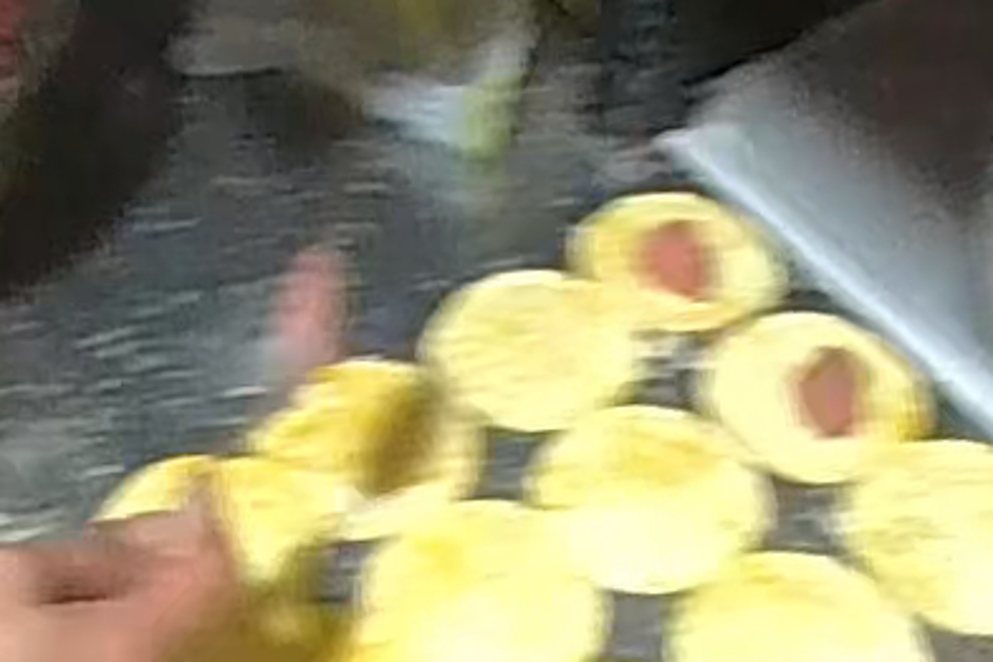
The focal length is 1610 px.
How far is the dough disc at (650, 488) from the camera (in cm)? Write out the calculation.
Edges: (588, 415), (715, 575)
Physical span ≈ 8.0 cm
Apparent span = √((715 - 588)² + (575 - 415)²) = 204 px
Depth = focal length · physical span / apparent span = 1610 · 8.0 / 204 = 63.1 cm
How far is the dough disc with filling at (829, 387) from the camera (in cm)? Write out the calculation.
Edges: (696, 395), (932, 395)
Physical span ≈ 9.7 cm
Apparent span = 932 - 696 = 236 px
Depth = focal length · physical span / apparent span = 1610 · 9.7 / 236 = 66.2 cm
